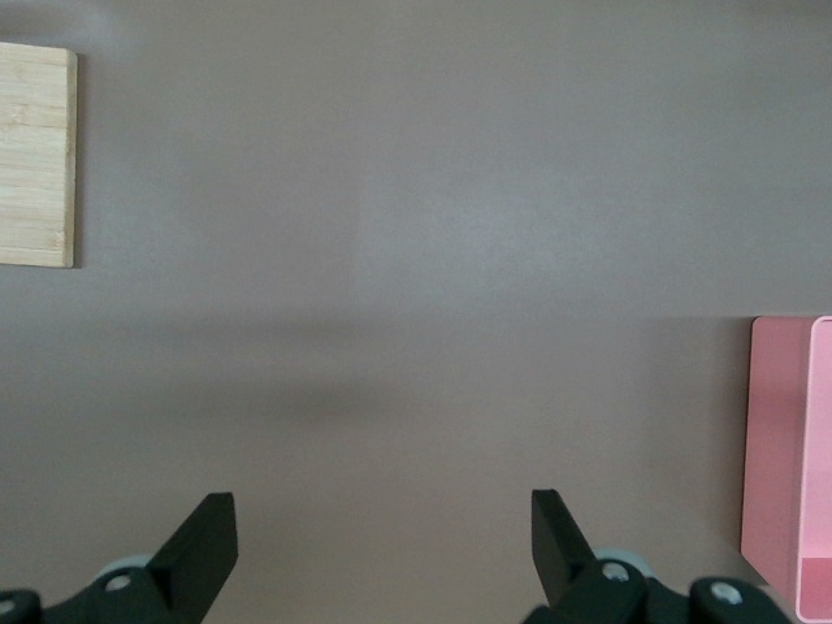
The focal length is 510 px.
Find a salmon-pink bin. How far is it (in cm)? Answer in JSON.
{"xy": [779, 456], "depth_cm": 53.9}
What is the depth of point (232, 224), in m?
0.575
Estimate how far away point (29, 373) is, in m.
0.583
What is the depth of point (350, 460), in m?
0.597
